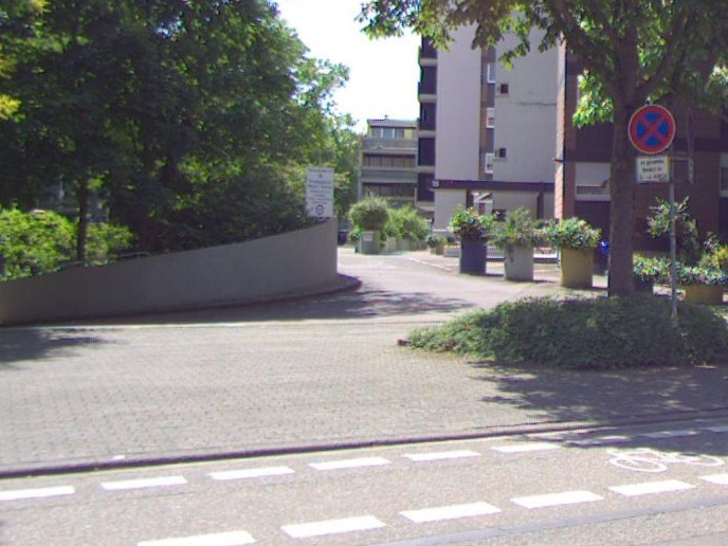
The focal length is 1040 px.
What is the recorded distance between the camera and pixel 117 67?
75.2 ft

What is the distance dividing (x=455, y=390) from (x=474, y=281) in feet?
52.3

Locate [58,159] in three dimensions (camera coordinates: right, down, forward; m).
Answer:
(-5.77, -2.16, 21.94)

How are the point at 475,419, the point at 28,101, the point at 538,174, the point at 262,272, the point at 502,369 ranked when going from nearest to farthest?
the point at 475,419
the point at 502,369
the point at 28,101
the point at 262,272
the point at 538,174

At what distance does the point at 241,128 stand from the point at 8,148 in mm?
6219

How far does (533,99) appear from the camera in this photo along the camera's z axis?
45517 millimetres

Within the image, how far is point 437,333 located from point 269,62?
13.5m

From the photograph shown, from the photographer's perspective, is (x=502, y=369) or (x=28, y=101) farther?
(x=28, y=101)

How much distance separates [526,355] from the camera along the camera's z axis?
1212 centimetres

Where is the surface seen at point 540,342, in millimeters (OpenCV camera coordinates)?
(2097, 802, 12274)

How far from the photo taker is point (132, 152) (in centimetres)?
2486

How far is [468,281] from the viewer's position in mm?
25934

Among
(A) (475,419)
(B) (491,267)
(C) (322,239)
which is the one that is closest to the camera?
(A) (475,419)

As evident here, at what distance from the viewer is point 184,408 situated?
30.3 ft

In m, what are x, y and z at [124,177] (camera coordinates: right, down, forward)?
(-4.86, -1.93, 23.27)

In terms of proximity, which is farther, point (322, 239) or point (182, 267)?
point (322, 239)

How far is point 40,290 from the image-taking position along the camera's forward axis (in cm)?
2402

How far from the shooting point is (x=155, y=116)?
899 inches

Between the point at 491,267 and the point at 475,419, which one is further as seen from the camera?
the point at 491,267

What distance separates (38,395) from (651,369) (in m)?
6.02

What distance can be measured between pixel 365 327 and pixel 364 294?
7534 millimetres

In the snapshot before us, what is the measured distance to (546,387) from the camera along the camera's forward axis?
395 inches

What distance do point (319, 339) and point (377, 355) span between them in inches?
73.3
